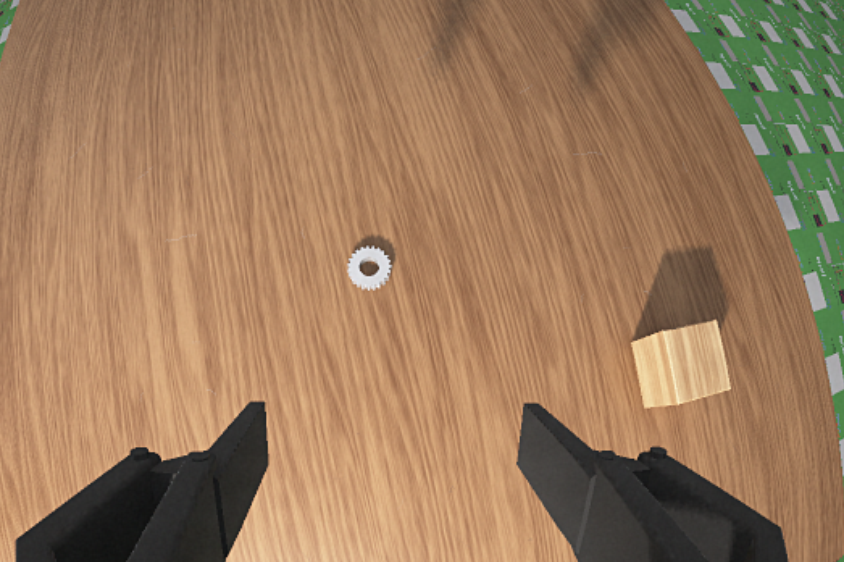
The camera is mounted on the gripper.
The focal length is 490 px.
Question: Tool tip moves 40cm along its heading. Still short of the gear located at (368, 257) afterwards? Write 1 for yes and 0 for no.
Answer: 0

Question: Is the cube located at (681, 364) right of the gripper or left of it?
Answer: right

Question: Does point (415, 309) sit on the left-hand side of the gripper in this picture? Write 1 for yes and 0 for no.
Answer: 0

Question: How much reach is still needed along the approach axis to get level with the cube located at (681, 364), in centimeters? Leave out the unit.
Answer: 10.8

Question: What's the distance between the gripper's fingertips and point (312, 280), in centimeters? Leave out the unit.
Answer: 19.8

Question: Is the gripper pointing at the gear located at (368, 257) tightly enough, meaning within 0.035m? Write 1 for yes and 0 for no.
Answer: 0

